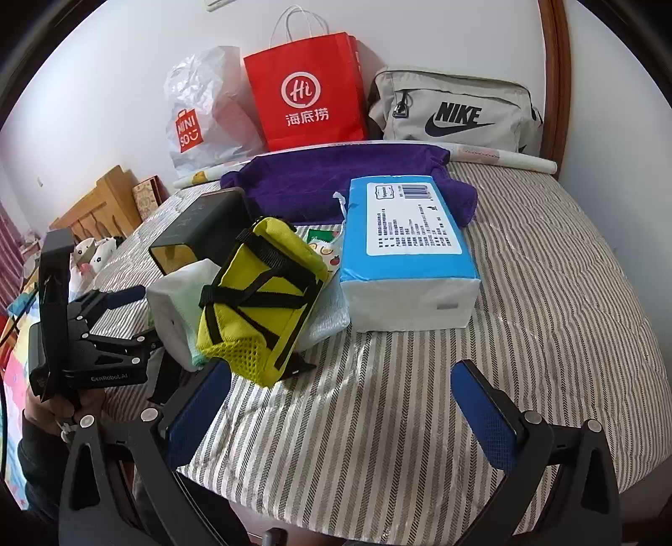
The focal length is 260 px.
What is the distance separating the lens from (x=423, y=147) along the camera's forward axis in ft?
1.253

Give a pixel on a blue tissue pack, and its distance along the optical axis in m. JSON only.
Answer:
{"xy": [408, 252], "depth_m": 0.160}

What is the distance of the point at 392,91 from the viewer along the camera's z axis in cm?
40.3

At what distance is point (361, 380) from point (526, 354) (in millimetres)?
129

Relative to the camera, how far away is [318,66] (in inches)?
14.77

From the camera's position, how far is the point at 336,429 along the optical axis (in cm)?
14.7

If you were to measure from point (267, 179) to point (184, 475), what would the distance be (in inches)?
18.23

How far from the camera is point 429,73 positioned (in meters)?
0.356

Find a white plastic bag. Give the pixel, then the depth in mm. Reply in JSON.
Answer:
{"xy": [202, 109], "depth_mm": 408}

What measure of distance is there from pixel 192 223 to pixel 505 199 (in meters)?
0.410

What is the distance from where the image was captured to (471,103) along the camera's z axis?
0.355 meters

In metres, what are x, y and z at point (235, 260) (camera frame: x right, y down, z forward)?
(-0.066, -0.016, 0.152)

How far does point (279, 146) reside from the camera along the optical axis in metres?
0.527

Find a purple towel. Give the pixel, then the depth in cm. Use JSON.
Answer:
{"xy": [315, 178], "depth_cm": 40.6}

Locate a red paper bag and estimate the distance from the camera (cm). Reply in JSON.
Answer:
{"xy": [307, 93], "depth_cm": 42.1}

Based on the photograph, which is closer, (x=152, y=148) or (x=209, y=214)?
(x=209, y=214)

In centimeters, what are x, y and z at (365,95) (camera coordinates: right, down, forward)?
(5.3, -42.4, 46.3)

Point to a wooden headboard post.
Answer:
(555, 76)

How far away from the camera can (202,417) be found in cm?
7.4

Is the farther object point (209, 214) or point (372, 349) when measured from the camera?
point (209, 214)

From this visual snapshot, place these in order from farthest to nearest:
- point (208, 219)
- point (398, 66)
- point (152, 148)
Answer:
point (152, 148) > point (398, 66) > point (208, 219)

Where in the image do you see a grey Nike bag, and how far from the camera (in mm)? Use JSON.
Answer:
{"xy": [454, 109], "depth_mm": 370}

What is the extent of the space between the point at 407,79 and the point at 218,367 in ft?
1.803
